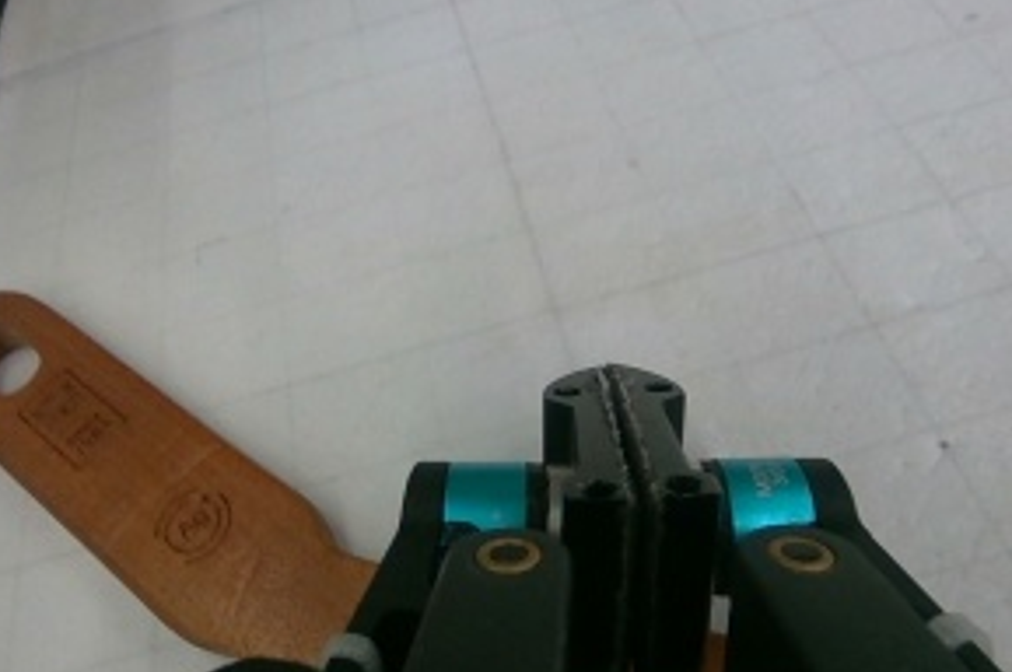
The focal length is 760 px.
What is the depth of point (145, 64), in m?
0.189
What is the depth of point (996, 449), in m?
0.108
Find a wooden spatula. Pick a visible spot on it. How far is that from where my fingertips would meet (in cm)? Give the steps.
Where the fingertips would meet: at (589, 449), depth: about 11.2 cm
Wooden spatula: at (211, 537), depth: about 10.9 cm
Ahead = object depth - fingertip depth = 10.9 - 11.2 = -0.3 cm
Right of the fingertips: about -5.4 cm
Down from the fingertips: about 1.2 cm
Distance = sqrt(ahead^2 + right^2 + down^2) = sqrt((-0.3)^2 + (-5.4)^2 + 1.2^2) = 5.5 cm
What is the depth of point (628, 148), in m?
0.149
